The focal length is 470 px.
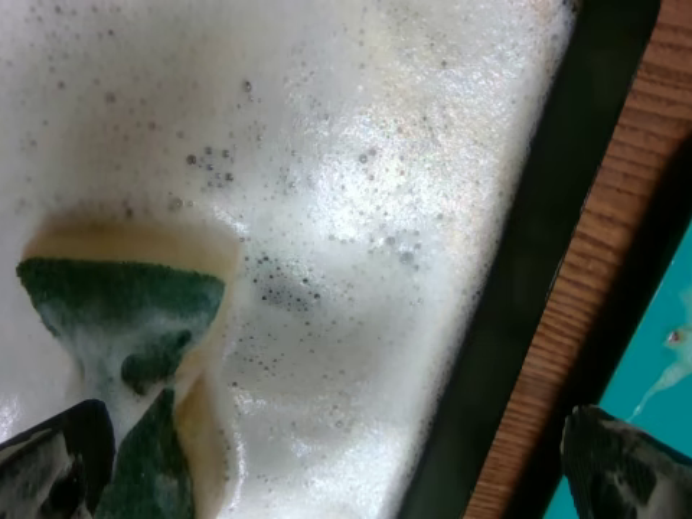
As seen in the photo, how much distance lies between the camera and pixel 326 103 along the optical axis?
13.5 cm

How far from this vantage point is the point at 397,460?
166 mm

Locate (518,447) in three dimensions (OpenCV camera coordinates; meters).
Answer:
(0.070, 0.077, 0.190)

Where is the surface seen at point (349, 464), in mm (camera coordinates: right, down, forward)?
(1, 72, 164)

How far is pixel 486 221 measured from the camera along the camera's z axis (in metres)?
0.150

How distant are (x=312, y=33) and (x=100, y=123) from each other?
0.064m

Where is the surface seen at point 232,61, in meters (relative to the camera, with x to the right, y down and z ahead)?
(-0.031, -0.055, 0.129)

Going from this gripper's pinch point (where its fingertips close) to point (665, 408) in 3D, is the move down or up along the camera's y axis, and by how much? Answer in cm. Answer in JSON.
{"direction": "down", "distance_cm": 2.8}

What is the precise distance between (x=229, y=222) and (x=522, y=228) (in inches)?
3.50

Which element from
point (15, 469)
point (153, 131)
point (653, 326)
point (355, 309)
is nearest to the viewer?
point (15, 469)

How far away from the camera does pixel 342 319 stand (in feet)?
0.497

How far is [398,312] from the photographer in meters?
0.154

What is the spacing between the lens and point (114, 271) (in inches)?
4.51

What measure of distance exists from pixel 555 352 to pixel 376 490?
0.086 m

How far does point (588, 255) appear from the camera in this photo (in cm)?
17.7

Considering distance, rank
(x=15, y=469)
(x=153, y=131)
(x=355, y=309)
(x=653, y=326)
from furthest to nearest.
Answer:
(x=653, y=326)
(x=355, y=309)
(x=153, y=131)
(x=15, y=469)

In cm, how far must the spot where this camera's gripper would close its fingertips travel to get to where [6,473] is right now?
5.5

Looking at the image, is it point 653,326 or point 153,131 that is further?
point 653,326

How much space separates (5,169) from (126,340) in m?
0.060

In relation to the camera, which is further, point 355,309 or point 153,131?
point 355,309

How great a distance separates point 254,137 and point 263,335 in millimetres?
61

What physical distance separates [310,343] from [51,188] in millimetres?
88

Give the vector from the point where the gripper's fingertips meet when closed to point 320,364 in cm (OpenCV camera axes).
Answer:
(-0.6, 0.0, 5.9)

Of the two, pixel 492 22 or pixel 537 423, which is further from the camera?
pixel 537 423

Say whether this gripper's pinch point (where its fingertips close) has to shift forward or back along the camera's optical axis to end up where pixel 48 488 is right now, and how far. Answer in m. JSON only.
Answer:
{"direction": "back", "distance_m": 0.019}

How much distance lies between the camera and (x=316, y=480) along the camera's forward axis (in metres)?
0.164

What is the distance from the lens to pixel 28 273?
4.57 inches
